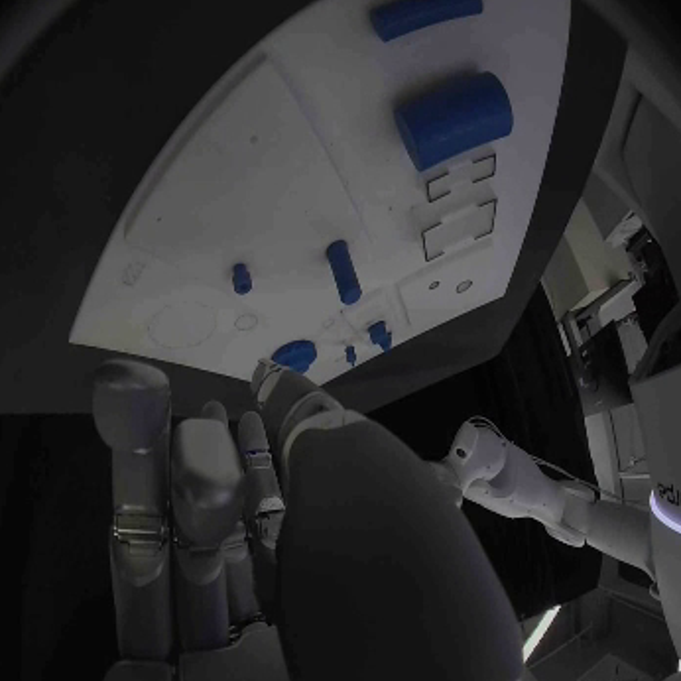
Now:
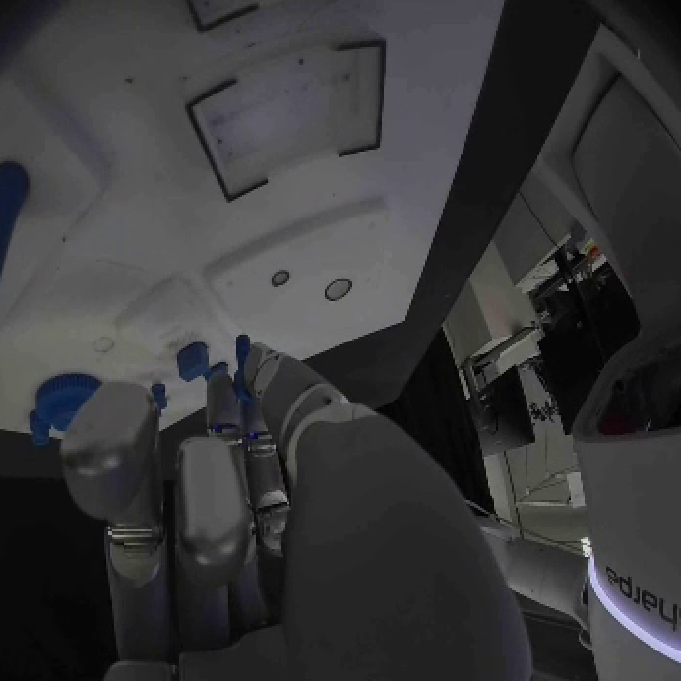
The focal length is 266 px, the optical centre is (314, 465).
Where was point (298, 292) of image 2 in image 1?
[441, 291]
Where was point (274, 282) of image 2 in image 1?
[430, 287]
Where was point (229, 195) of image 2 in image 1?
[426, 258]
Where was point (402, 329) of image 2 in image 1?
[503, 301]
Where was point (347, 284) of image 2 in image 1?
[469, 282]
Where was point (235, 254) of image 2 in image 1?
[414, 276]
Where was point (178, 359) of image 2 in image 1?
[369, 330]
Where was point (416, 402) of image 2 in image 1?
[517, 359]
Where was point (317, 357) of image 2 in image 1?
[444, 326]
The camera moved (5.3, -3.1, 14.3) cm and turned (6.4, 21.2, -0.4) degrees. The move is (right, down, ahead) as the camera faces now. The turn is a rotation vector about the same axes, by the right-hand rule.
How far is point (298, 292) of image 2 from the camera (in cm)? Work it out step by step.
In image 1: (441, 291)
Lens distortion: too large to triangulate
Estimated depth ≈ 17.4 cm
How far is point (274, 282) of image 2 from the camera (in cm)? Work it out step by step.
In image 1: (430, 287)
Lens distortion: too large to triangulate
Estimated depth ≈ 15.7 cm
